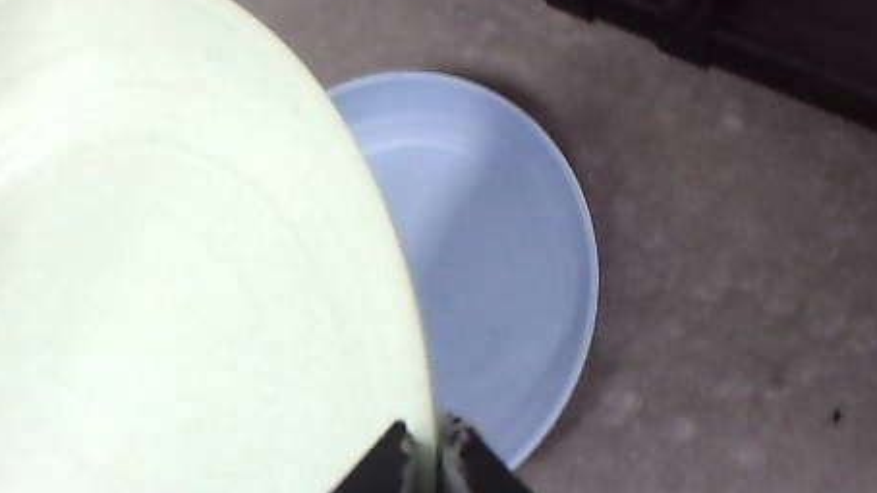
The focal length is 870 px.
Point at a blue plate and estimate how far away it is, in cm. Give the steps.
Pixel: (485, 200)
Edge pixels: (432, 74), (554, 421)
Span in pixels = sqrt((554 - 432)^2 + (421 - 74)^2) = 368 px
Actual span: about 16.3 cm
Depth = focal length * actual span / span in pixels = 870 * 16.3 / 368 = 38.5 cm
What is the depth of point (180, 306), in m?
0.173
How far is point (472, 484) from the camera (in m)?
0.108
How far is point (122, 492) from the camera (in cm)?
17.8
